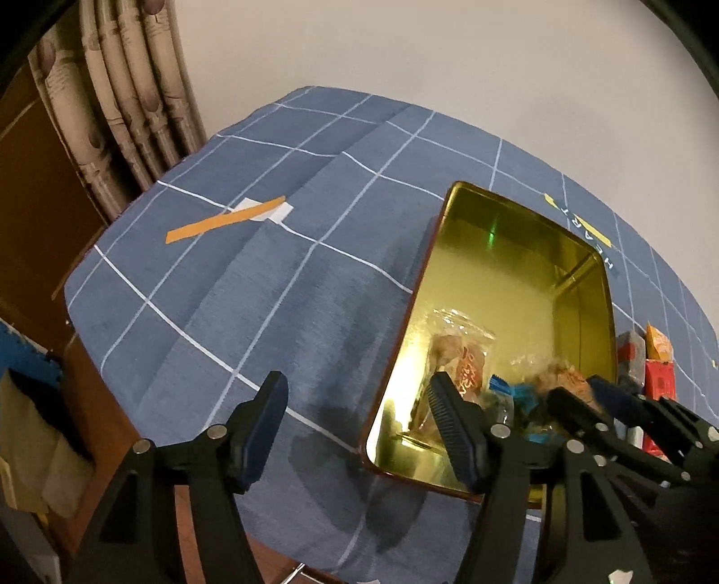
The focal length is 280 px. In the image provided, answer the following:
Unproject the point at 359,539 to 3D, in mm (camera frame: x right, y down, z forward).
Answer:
(1, 150, 130)

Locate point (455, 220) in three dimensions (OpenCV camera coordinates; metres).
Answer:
(0.096, -0.084, 0.254)

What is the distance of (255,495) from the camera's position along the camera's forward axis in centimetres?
14.0

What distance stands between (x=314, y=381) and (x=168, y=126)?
94.1cm

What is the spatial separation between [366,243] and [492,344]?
0.133 metres

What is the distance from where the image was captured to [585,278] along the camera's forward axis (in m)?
0.217

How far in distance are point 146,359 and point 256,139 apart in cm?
32.1

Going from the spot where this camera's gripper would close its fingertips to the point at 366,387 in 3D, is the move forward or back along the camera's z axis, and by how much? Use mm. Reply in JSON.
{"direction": "forward", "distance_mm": 47}

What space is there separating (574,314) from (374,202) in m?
0.235

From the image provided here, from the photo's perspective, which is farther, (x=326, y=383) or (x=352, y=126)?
(x=352, y=126)

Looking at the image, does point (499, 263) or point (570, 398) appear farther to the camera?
point (499, 263)

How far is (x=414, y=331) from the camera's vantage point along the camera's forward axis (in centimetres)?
19.9

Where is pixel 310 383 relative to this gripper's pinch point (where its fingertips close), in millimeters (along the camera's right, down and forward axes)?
(-32, 17, 45)

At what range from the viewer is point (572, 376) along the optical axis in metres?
0.142

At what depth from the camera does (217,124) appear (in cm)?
65.4

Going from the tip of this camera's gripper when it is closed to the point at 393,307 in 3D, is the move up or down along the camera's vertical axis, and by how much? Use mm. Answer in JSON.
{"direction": "up", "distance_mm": 33}

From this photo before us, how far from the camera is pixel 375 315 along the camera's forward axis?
201mm

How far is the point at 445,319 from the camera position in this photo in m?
0.198

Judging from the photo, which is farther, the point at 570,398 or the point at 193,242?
the point at 193,242

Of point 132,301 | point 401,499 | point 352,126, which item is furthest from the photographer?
point 352,126

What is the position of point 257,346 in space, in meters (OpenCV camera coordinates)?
(-0.072, 0.030, 0.188)

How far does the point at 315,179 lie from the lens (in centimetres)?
26.2

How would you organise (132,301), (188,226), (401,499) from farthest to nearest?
(188,226)
(132,301)
(401,499)

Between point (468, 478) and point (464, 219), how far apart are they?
241 mm

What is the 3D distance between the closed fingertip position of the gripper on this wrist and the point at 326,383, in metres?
0.053

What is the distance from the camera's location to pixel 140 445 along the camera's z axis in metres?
0.057

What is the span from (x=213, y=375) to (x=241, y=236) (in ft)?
0.430
